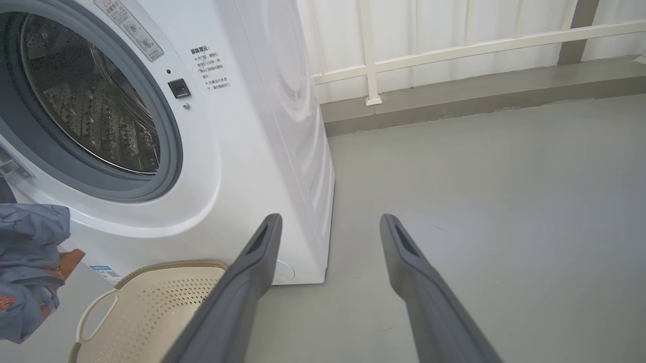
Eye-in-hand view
Estimate depth: the point at (84,136). Use cm. Leave out the unit.
Answer:
47.7
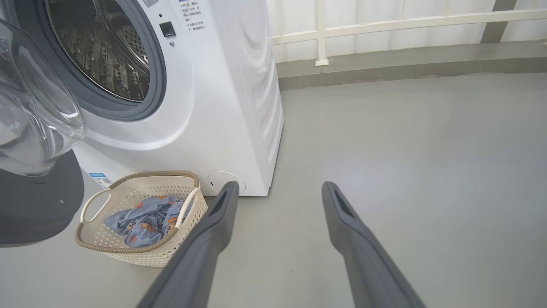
Estimate depth: the point at (413,80). Use cm. Leave out the unit.
Answer:
103.2
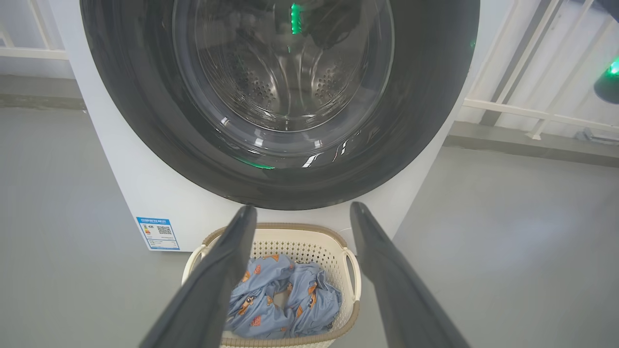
Estimate depth: the point at (397,269). Use cm. Leave out the unit.
Answer:
7.0
